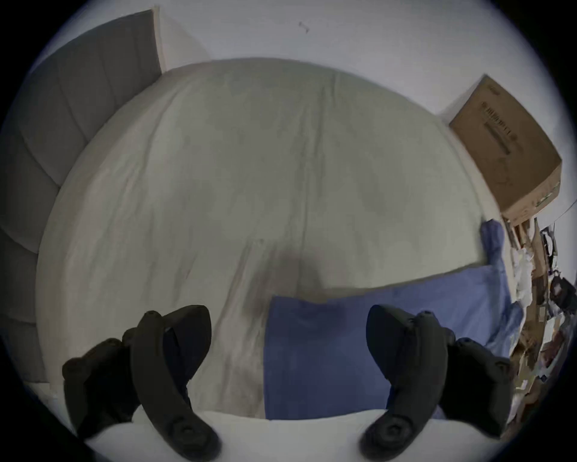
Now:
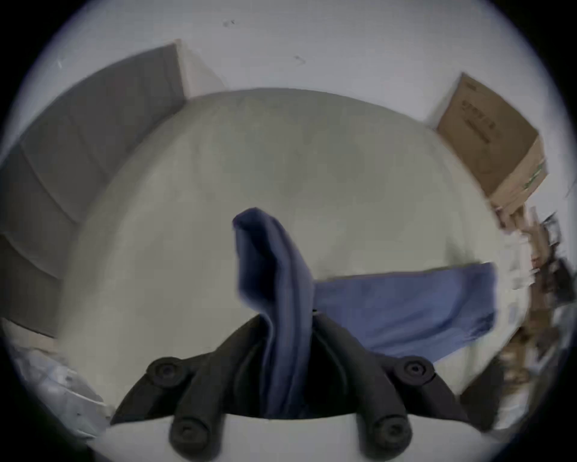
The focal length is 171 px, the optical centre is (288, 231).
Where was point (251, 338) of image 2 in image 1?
on the gripper
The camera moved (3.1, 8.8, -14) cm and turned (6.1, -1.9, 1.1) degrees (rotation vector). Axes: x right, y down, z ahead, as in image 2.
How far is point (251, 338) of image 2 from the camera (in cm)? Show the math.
In image 1: it moves with the camera, so can't triangulate
Depth ≈ 7.0 cm
